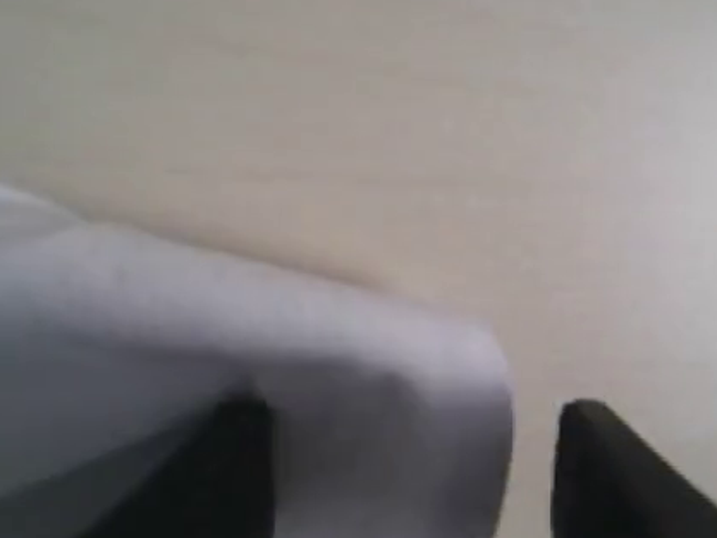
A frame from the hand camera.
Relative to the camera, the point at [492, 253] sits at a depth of five inches.
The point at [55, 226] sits four inches from the camera.
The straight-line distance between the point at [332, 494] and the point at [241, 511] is one inch.
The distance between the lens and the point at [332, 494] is five inches.
